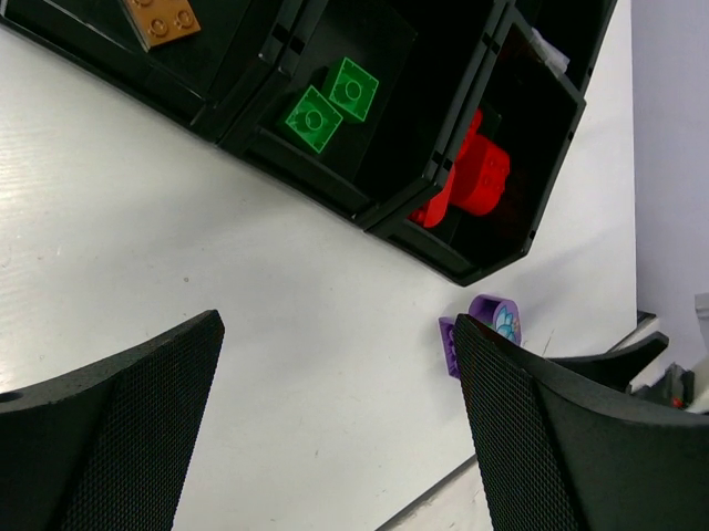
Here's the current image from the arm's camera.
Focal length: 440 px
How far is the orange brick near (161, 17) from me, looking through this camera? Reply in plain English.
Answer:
From the viewpoint of this photo, the orange brick near (161, 17) is 240 millimeters away.
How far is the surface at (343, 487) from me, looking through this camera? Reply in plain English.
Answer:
From the viewpoint of this photo, the surface at (343, 487) is 372 millimeters away.
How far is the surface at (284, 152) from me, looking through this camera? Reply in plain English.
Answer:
From the viewpoint of this photo, the surface at (284, 152) is 263 millimeters away.
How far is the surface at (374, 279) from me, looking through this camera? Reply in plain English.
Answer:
From the viewpoint of this photo, the surface at (374, 279) is 363 millimeters away.
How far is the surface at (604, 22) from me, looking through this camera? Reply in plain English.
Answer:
From the viewpoint of this photo, the surface at (604, 22) is 368 millimeters away.
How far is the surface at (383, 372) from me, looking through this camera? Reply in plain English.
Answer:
From the viewpoint of this photo, the surface at (383, 372) is 381 millimeters away.
